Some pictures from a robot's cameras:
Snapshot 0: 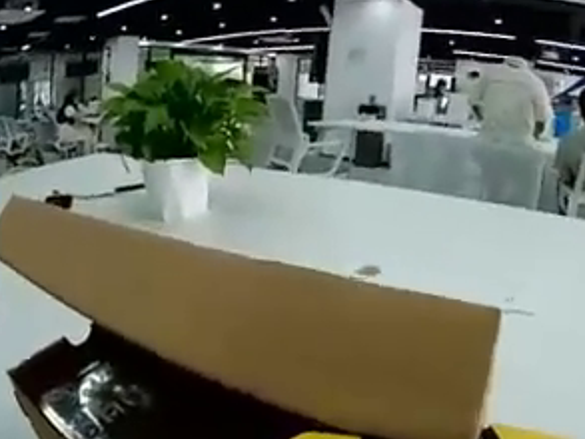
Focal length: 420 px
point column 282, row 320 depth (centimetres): 12
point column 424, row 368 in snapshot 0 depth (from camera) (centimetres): 10
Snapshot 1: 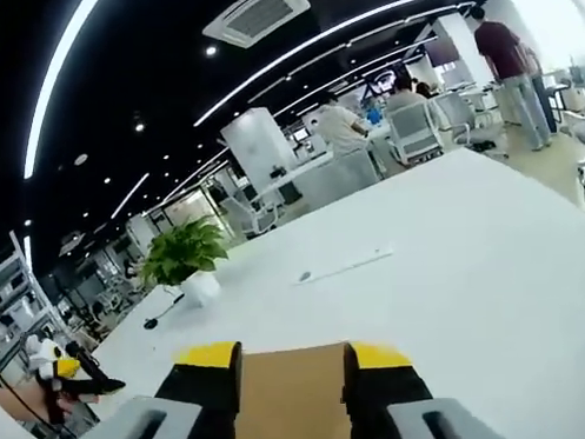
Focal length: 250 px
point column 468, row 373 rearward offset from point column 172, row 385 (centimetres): 14
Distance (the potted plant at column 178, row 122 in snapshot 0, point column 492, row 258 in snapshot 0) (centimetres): 64
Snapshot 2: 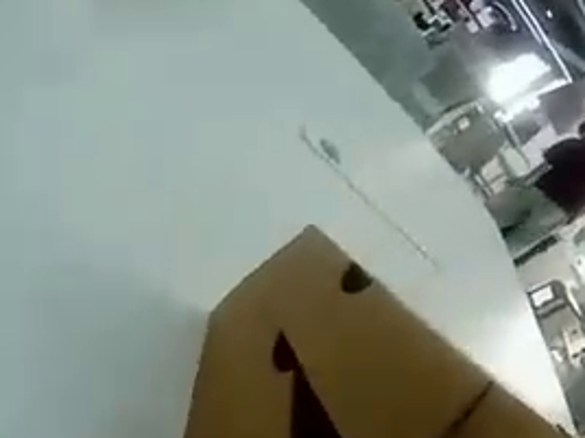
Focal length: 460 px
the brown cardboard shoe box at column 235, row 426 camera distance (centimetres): 18
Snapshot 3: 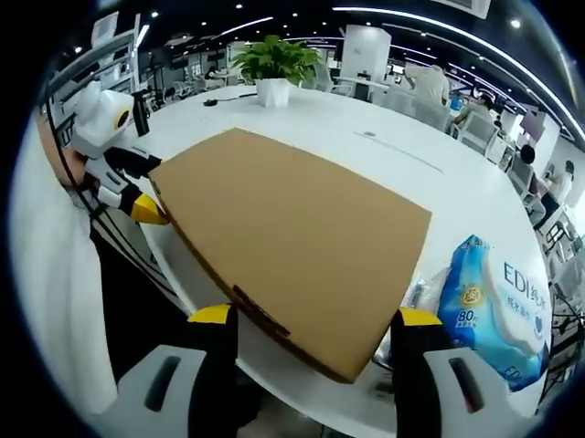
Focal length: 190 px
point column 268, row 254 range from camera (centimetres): 11
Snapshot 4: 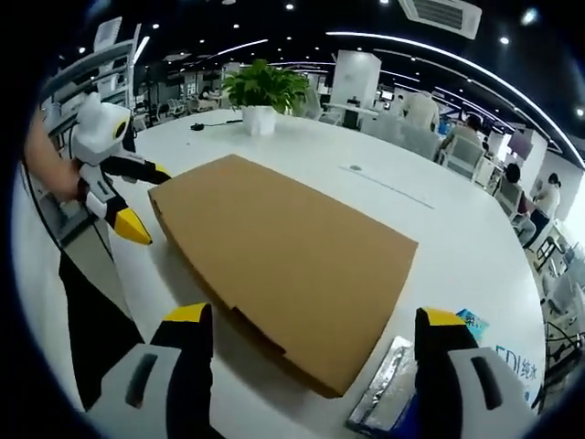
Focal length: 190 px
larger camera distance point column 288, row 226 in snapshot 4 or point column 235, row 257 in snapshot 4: point column 288, row 226 in snapshot 4
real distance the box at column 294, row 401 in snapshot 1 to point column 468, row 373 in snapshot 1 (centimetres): 21
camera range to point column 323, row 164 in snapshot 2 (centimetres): 56
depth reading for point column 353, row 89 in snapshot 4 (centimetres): 400
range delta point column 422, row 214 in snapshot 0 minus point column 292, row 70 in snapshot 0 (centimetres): -512
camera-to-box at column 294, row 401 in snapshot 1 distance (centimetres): 21
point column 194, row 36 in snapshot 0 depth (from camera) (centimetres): 650
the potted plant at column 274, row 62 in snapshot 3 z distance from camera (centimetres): 53
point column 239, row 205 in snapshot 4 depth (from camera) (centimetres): 18
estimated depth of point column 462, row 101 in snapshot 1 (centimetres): 232
